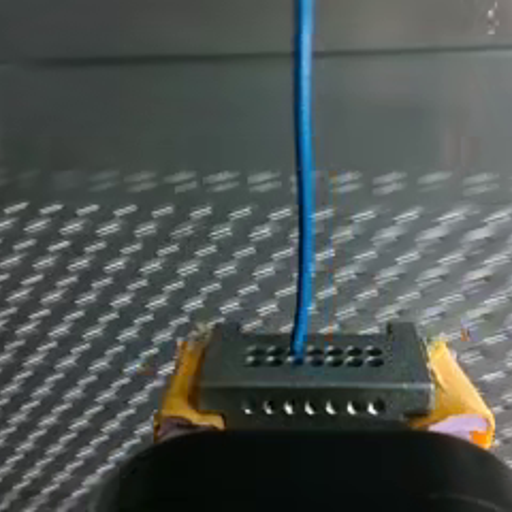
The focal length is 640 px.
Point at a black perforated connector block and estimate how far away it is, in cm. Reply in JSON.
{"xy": [357, 387], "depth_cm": 11.0}
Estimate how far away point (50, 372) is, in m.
0.366
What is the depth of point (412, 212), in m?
0.293
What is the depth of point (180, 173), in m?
0.307
